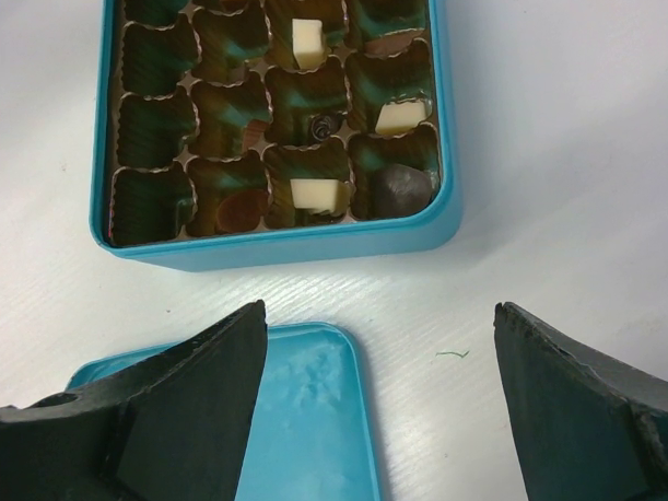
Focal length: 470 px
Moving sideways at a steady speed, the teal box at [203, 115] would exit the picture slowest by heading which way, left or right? right
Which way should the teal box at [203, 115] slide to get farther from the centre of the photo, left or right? left
